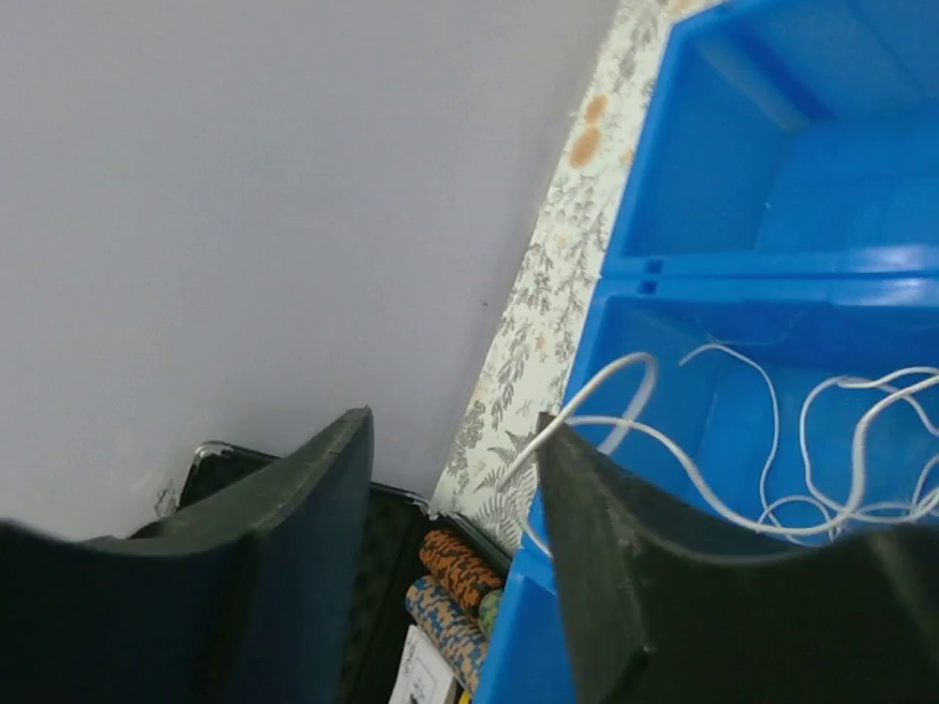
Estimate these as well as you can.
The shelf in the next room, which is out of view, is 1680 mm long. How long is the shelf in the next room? The shelf in the next room is 1680 mm long.
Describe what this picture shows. A dark two-fingered gripper is over blue bins, one with a white cord in it, beside a black container of patterned cylinders on a leaf-patterned surface next to a plain grey area.
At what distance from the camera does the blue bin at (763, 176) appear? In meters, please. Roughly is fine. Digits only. 0.36
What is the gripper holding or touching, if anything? A thin white cord or cable appears to be between the gripper's fingers.
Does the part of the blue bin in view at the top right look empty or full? It looks empty.
